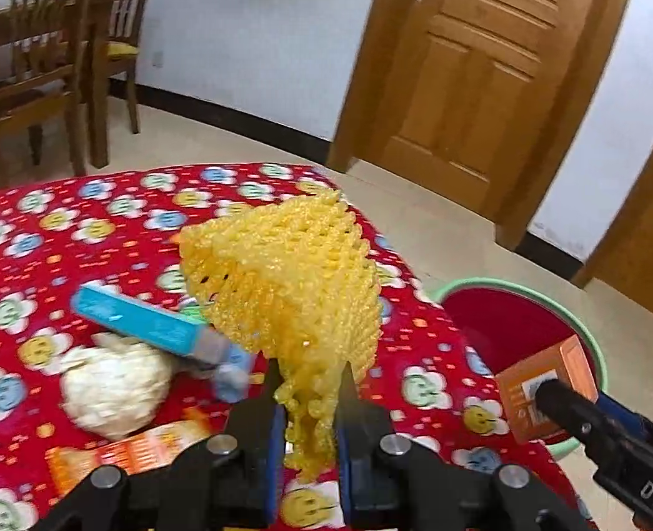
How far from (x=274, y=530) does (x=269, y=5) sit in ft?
6.144

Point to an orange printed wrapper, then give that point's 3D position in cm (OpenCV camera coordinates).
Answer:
(132, 453), at (-10.0, 9.7, 16.4)

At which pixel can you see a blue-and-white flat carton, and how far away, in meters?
(145, 326), 0.194 meters

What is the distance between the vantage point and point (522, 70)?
55.60 inches

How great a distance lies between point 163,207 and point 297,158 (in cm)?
151.9

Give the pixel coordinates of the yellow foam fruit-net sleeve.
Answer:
(287,285)

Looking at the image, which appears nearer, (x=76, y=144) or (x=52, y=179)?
(x=76, y=144)

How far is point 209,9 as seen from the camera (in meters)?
1.549

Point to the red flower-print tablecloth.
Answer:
[6,515]

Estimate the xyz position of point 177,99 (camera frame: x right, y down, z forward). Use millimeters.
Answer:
(-824, -931, 1886)

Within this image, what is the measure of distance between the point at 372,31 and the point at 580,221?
1.233 m

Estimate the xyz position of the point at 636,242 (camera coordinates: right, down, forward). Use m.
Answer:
(1.637, -0.127, 1.538)

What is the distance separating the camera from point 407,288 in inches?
13.91

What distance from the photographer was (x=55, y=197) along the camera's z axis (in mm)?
334

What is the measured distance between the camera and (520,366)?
18.4cm

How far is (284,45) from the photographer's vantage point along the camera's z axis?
61.38 inches

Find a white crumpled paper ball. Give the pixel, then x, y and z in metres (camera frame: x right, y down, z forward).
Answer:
[111,391], at (-0.107, 0.063, 0.163)

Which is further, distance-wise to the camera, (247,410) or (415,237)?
(415,237)

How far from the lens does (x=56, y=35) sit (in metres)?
0.790

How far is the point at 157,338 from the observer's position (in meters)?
0.191

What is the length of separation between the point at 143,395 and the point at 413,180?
1889 mm

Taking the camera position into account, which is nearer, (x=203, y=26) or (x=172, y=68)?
(x=203, y=26)
